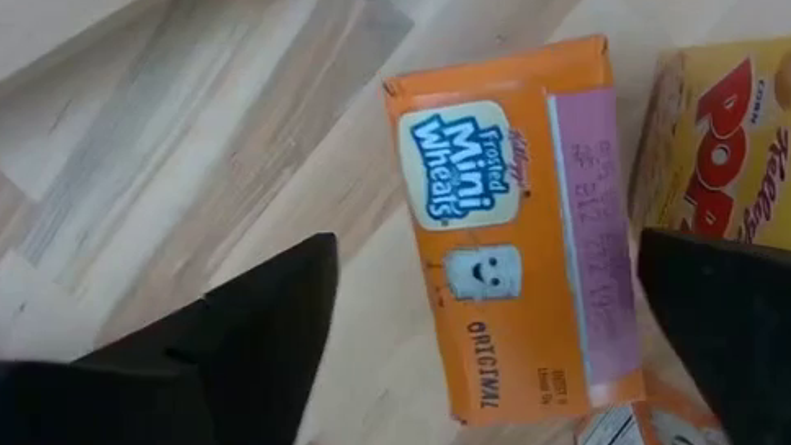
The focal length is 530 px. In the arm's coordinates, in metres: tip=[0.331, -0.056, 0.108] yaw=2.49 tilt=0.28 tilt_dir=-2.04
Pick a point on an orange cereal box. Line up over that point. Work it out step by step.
Orange cereal box: pixel (504, 123)
Going straight down, the gripper lands at: (486, 256)
Offset right in the picture ≈ 0.003 m
Offset up in the picture ≈ 0.027 m
Picture right, in the arm's axes = (cos(yaw), sin(yaw)) = (cos(2.49), sin(2.49)) = (-0.795, 0.606)
Picture up, in the arm's axes = (-sin(yaw), cos(yaw)) = (-0.606, -0.795)
Move = offset right × picture right + offset up × picture up = 0.003 × (-0.795, 0.606) + 0.027 × (-0.606, -0.795) = (-0.019, -0.020) m
Goal = tip + move = (0.331, -0.056) + (-0.019, -0.020) = (0.312, -0.076) m
Length of the move = √((-0.019)² + (-0.020)²) = 0.028 m
Lined up before moving (within 0.02 m)? 0.028 ≥ 0.02, so no
